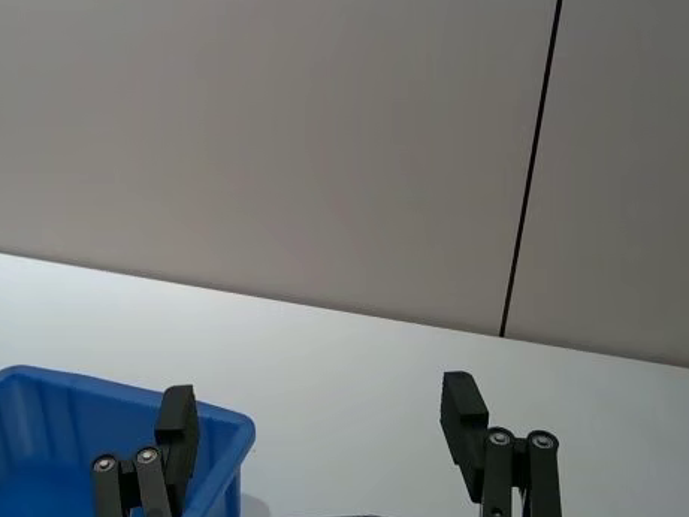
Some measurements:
Prompt: Is the distance from the camera to the surface at (293, 190) smaller than the distance from the camera to the surface at (458, 434)? (yes/no)
Response: No

Prompt: Checking: how far is the surface at (30, 425) from my camera right now in centimetres? A rough figure will do.
Response: 38 cm

Prompt: Find the depth of the surface at (97, 416). Give it in centimetres. A rough figure will do.
Response: 36 cm

Prompt: Taking depth into account, what's the distance between the surface at (458, 434) and the surface at (293, 190) in centimetres? A rough figure will do.
Response: 44 cm

